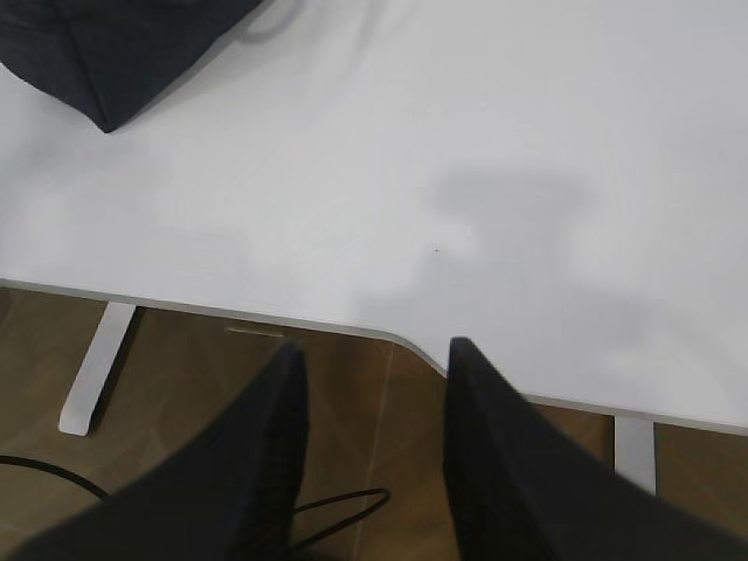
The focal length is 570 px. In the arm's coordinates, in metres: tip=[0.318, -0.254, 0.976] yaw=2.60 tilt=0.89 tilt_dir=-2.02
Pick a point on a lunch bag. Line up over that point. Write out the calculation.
Lunch bag: pixel (116, 48)
Going straight down, the gripper lands at: (424, 523)
Error right in the image ≈ -0.190 m
Error up in the image ≈ 0.279 m
Image right, in the arm's axes = (cos(yaw), sin(yaw)) = (cos(2.60), sin(2.60)) = (-0.857, 0.516)
Image up, in the arm's axes = (-sin(yaw), cos(yaw)) = (-0.516, -0.857)
Move = error right × image right + error up × image up = -0.190 × (-0.857, 0.516) + 0.279 × (-0.516, -0.857) = (0.019, -0.337) m
New position = tip + move = (0.318, -0.254) + (0.019, -0.337) = (0.337, -0.591) m
Length of the move = √(0.019² + (-0.337)²) = 0.338 m
Lined up before moving (within 0.02 m)? 0.338 ≥ 0.02, so no
